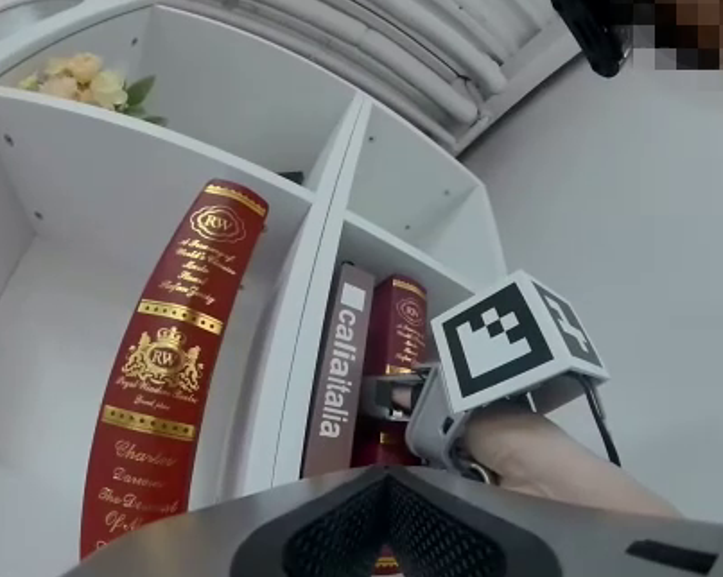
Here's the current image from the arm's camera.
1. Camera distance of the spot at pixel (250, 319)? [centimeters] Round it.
36
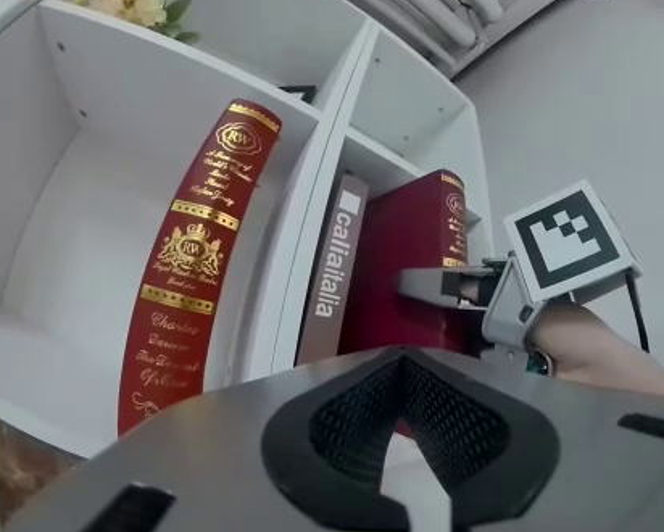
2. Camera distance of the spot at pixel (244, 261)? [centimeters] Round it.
38
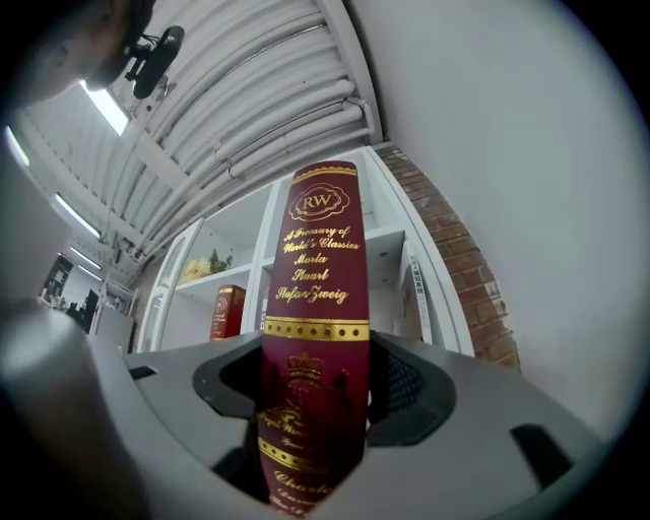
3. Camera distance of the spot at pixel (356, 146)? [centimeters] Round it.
103
